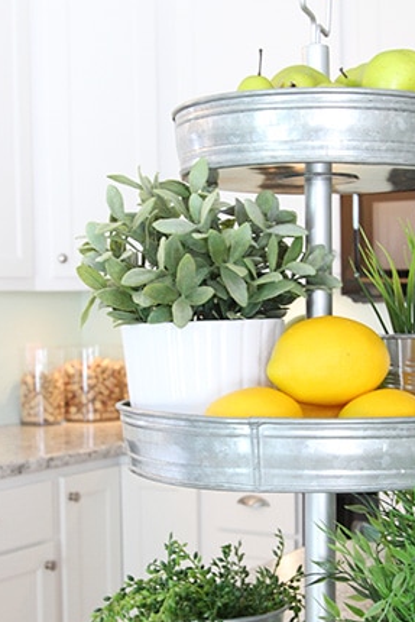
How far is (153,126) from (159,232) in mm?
2770

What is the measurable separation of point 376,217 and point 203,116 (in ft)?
7.52

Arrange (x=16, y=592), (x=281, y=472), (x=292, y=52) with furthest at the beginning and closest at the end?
(x=292, y=52) → (x=16, y=592) → (x=281, y=472)

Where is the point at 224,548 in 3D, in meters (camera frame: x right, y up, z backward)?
(0.02, -0.23, -1.07)

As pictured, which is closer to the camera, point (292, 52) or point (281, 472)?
point (281, 472)

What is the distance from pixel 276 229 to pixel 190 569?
0.33m

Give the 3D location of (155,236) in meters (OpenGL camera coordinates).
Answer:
(-0.04, 0.06, -0.93)

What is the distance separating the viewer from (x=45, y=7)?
3496 millimetres

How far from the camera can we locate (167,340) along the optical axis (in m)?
0.92

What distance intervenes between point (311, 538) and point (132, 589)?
18 centimetres

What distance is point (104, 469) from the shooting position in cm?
322

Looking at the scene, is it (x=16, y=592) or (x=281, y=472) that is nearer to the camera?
(x=281, y=472)

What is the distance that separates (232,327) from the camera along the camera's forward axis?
0.92m

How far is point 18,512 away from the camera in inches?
114

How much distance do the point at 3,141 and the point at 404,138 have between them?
259 cm

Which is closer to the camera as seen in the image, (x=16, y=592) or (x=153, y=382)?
(x=153, y=382)

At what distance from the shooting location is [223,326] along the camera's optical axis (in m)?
0.91

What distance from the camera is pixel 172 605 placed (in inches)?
37.7

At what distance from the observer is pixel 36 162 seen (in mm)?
3511

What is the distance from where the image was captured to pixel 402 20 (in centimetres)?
324

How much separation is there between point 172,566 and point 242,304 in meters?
0.28

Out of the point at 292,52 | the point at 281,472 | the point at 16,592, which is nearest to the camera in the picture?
the point at 281,472

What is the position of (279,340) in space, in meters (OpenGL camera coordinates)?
(0.06, -0.02, -0.93)
